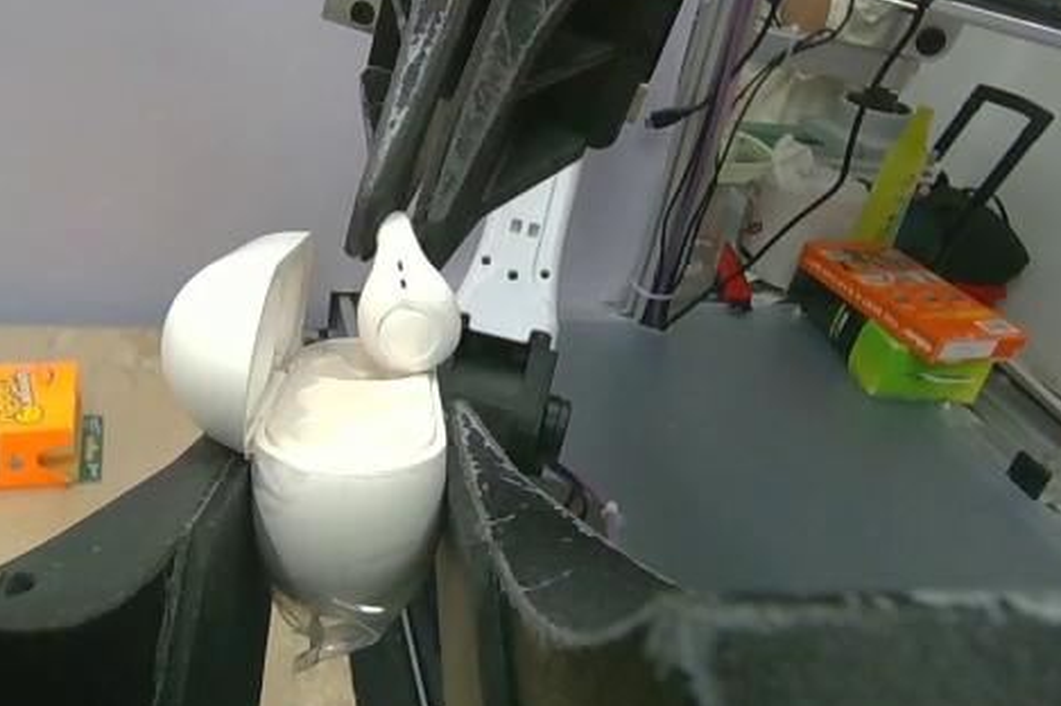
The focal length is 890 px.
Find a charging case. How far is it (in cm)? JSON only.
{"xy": [338, 433], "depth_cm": 10.8}
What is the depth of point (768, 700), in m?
0.031
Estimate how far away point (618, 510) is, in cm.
60.6
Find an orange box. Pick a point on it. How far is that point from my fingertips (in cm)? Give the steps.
Where the fingertips would meet: pixel (356, 417), depth ≈ 14.8 cm
Orange box: pixel (881, 281), depth ≈ 81.0 cm
Ahead = object depth - fingertip depth = 81.0 - 14.8 = 66.2 cm
Right of the fingertips ≈ 44.7 cm
Down from the fingertips ≈ -1.5 cm
Distance = √(ahead² + right² + down²) = √(66.2² + 44.7² + (-1.5)²) = 79.9 cm
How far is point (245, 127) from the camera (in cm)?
71.8
